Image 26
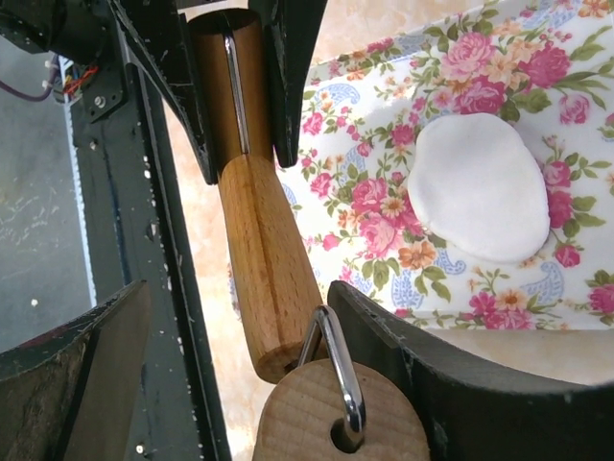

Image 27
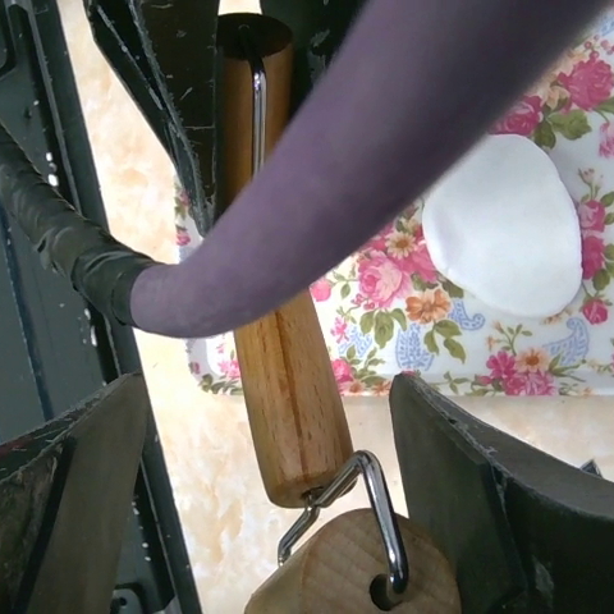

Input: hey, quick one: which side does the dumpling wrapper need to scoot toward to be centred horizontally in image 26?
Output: left
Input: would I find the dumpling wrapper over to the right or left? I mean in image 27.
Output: right
